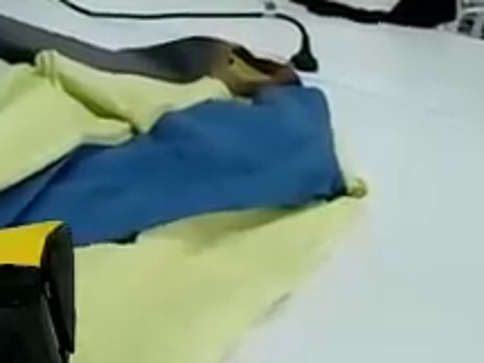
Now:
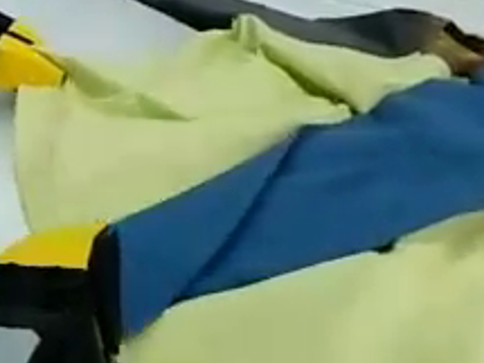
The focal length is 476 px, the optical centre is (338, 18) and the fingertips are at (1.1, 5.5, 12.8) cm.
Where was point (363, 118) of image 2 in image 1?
[142, 137]
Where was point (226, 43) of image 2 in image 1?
[29, 74]
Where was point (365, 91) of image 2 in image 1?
[145, 112]
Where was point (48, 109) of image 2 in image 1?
out of view
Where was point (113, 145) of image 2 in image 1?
out of view
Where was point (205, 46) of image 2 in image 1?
[12, 77]
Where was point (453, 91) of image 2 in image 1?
[230, 110]
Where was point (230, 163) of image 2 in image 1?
[15, 178]
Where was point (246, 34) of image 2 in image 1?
[47, 66]
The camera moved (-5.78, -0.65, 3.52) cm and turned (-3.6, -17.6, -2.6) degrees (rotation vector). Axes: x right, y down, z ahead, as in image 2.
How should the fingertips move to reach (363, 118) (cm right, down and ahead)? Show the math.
Same point in image 1: (142, 137)
Lens distortion: too large to triangulate
Depth by eye ≈ 29.8 cm
Right of the camera = (x − centre x) × depth / focal length = (363 − 338) × 29.8 / 476 = 1.6 cm
Down from the camera = (y − centre y) × depth / focal length = (118 − 18) × 29.8 / 476 = 6.3 cm
Offset = (right, down, depth) − fingertips = (1.6, 6.3, 29.8) − (1.1, 5.5, 12.8) = (0.5, 0.8, 17.0) cm
Would closing now pinch that exact spot? no
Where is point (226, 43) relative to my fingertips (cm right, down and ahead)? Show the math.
Same point in image 1: (29, 74)
Lens distortion: too large to triangulate
Depth by eye ≈ 36.8 cm
Right of the camera ≈ -8.8 cm
Down from the camera ≈ 2.0 cm
Offset = (right, down, depth) − fingertips = (-8.8, 2.0, 36.8) − (1.1, 5.5, 12.8) = (-9.9, -3.5, 24.0) cm
Would closing now pinch that exact spot? no
